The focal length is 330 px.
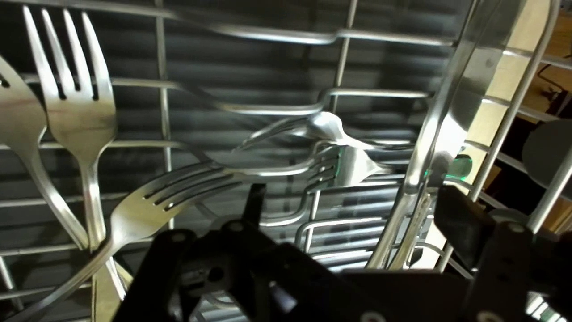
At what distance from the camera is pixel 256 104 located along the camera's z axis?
18.6 cm

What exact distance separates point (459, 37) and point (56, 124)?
219mm

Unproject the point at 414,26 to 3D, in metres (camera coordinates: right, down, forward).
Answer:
(0.072, -0.078, 0.189)

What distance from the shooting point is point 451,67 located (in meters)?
0.194

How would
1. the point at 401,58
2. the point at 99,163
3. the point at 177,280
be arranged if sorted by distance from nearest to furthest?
the point at 177,280
the point at 99,163
the point at 401,58

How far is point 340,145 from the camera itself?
19.5 cm

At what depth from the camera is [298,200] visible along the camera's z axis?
0.226 meters

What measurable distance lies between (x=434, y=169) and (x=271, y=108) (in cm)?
12.5

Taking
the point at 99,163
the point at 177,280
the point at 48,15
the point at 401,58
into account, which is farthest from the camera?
the point at 401,58

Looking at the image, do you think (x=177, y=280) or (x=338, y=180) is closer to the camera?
(x=177, y=280)

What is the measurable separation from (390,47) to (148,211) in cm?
16.4

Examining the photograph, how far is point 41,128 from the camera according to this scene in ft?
0.490

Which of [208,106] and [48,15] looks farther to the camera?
[208,106]

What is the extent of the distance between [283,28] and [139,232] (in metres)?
0.132

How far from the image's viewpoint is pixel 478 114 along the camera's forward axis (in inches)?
11.23

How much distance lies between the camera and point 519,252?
96 millimetres

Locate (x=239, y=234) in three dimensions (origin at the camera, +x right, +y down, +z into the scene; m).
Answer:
(-0.017, 0.025, 0.111)

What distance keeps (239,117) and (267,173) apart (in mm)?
39

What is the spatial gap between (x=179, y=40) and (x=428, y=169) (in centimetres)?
17.3

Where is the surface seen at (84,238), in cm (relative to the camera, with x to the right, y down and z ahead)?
(-10.9, 4.1, 17.5)

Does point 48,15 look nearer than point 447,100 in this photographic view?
Yes

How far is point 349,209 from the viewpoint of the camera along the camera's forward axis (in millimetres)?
243

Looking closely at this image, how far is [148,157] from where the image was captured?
181 mm
